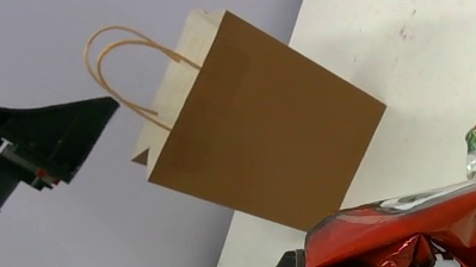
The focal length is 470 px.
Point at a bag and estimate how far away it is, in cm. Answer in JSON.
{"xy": [248, 119], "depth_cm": 55.3}
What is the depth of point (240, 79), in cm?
52.8
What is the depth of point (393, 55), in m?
0.68
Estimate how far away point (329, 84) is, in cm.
59.6
